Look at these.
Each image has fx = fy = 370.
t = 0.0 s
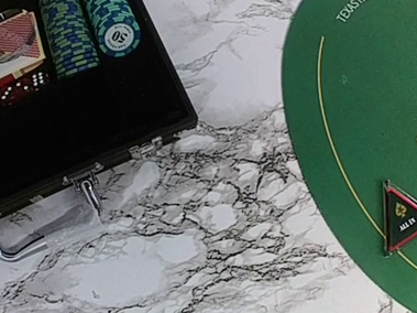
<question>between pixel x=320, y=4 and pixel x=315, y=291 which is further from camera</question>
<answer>pixel x=320, y=4</answer>
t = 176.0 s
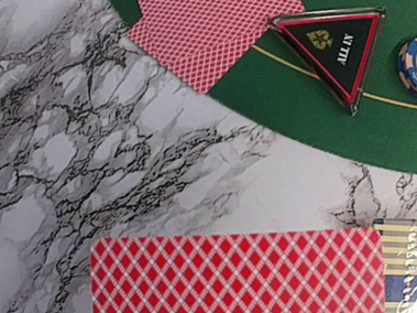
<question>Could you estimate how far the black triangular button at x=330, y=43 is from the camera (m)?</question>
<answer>0.187</answer>
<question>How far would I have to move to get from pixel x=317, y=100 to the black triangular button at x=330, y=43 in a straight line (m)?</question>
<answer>0.033</answer>
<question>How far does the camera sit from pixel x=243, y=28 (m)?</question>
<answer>0.200</answer>
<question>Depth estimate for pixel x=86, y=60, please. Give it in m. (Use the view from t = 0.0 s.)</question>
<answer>0.296</answer>
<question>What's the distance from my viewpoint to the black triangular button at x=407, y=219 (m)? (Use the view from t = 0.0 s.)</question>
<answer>0.300</answer>
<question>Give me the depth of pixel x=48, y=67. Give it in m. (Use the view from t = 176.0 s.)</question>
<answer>0.215</answer>
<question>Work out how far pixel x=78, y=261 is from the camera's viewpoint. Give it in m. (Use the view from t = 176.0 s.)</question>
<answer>0.188</answer>
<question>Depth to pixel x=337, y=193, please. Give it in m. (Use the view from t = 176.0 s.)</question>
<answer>0.178</answer>
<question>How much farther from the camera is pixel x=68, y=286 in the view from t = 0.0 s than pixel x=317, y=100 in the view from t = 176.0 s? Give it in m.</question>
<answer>0.089</answer>
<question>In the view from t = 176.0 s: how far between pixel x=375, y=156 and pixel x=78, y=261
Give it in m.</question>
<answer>0.167</answer>
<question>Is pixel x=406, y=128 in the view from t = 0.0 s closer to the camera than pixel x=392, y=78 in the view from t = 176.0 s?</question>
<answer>no</answer>
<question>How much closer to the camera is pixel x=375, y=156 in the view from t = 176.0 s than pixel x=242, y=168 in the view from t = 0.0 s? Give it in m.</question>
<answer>0.138</answer>
